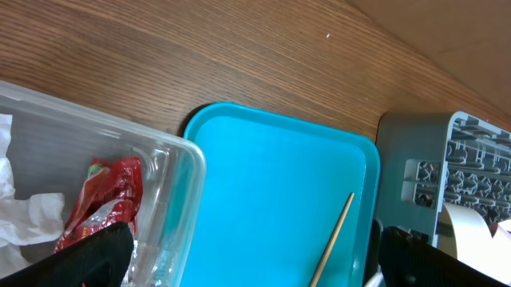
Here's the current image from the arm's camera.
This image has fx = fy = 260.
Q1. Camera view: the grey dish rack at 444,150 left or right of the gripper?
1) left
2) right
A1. 2)

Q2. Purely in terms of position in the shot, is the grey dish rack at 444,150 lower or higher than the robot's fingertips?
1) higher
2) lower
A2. 1)

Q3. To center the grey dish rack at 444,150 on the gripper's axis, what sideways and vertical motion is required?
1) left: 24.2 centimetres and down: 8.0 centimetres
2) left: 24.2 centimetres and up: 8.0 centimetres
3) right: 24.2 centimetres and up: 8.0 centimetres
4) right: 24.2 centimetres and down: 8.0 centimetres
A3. 4)

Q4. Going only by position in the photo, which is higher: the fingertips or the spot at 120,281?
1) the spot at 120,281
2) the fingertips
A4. 2)

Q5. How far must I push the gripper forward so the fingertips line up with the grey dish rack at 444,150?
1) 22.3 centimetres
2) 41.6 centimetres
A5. 1)

